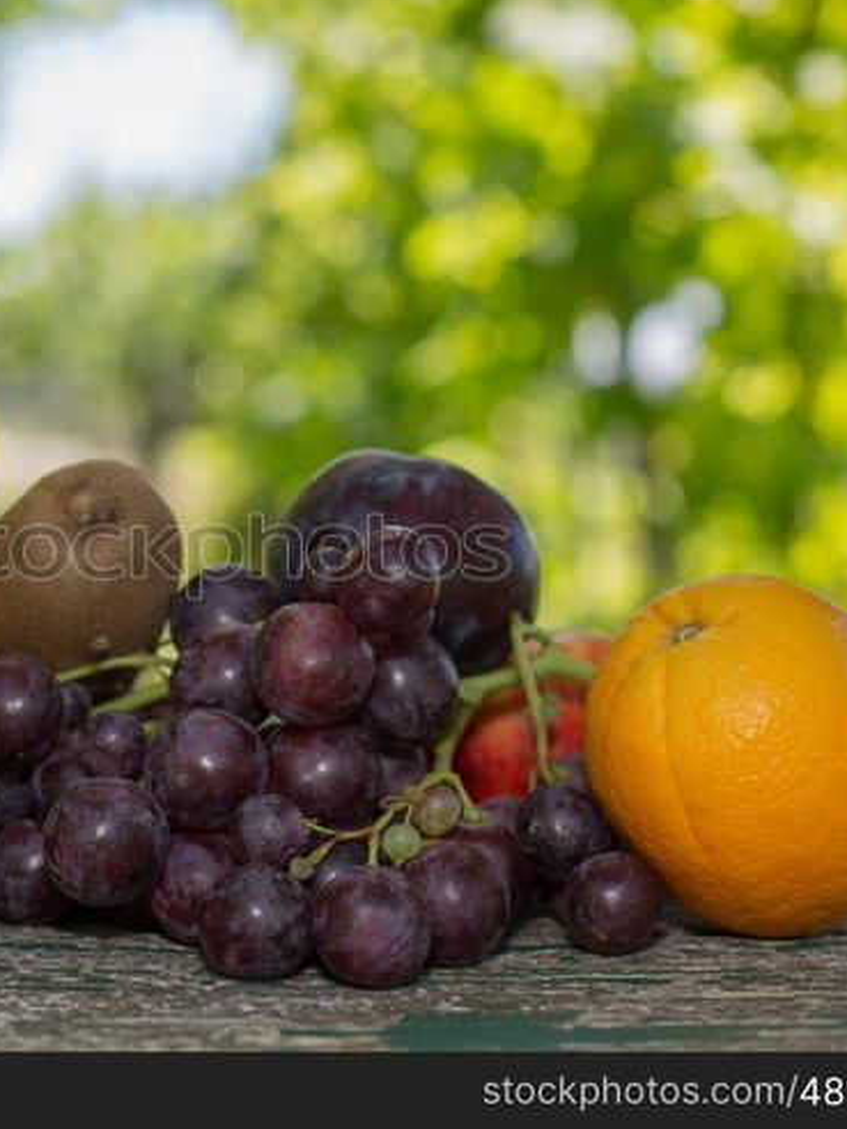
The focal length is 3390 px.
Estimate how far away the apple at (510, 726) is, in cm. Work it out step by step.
Endpoints: (461, 780), (609, 638)
Physical size ≈ 4.9 cm
Size in the image = √((609 - 461)² + (780 - 638)²) = 205 px
Distance from the camera = focal length × physical size / size in the image = 3390 × 4.9 / 205 = 81.0 cm
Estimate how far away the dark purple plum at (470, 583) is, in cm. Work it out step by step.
Endpoints: (299, 493), (537, 610)
Physical size ≈ 6.2 cm
Size in the image = √((537 - 299)² + (610 - 493)²) = 265 px
Distance from the camera = focal length × physical size / size in the image = 3390 × 6.2 / 265 = 79.3 cm
